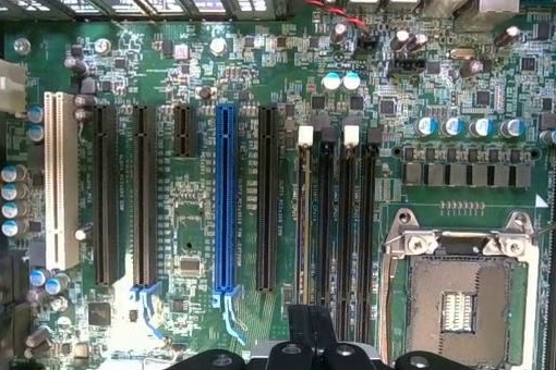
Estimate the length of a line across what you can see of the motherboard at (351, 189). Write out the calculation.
True size: about 26.7 cm
Opposite edges: (12, 208), (553, 179)
Size in the image = sqrt((553 - 12)^2 + (208 - 179)^2) = 542 px
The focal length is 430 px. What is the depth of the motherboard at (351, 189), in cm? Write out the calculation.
Distance = focal length * true size / size in the image = 430 * 26.7 / 542 = 21.2 cm
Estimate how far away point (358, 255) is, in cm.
21.2
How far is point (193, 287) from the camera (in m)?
0.219
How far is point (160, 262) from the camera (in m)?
0.220
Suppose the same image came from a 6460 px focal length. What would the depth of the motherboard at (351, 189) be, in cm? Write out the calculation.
Distance = focal length * true size / size in the image = 6460 * 26.7 / 542 = 318.2 cm
